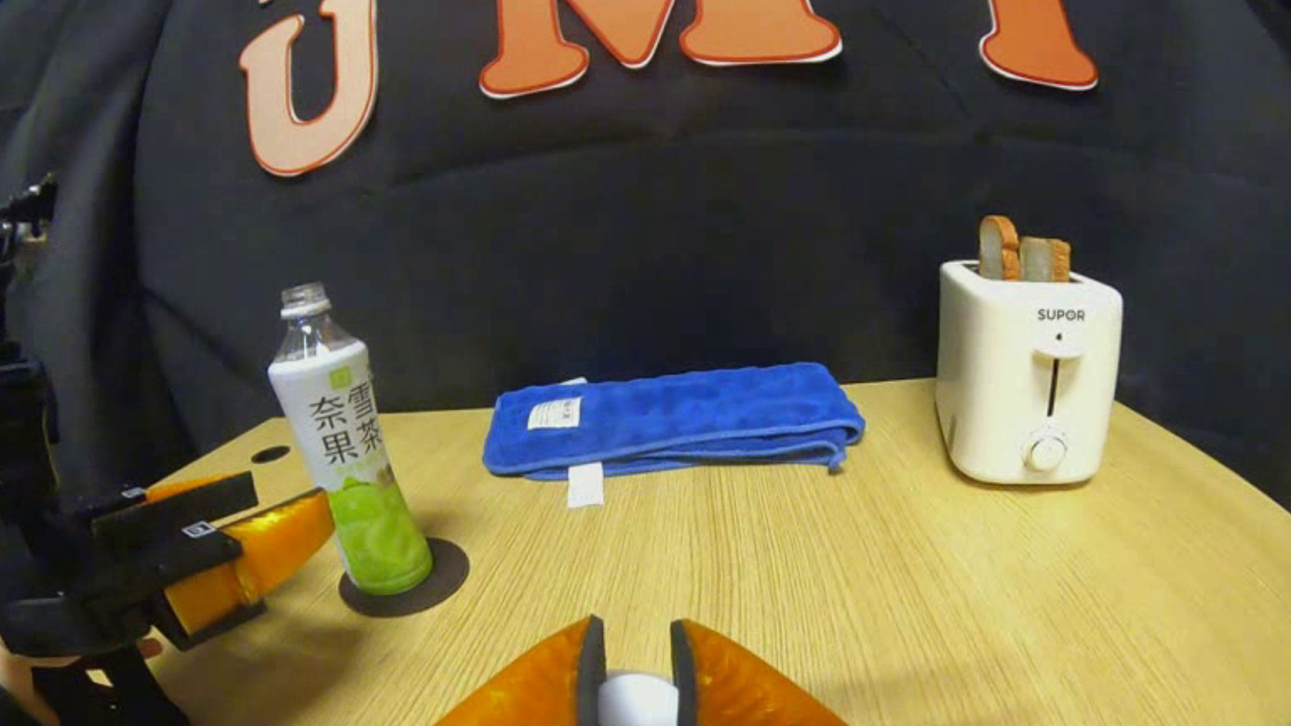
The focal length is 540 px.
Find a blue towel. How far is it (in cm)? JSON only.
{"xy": [764, 414], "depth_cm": 51.3}
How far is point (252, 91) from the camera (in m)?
0.555
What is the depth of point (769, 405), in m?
0.527
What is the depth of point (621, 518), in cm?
41.1
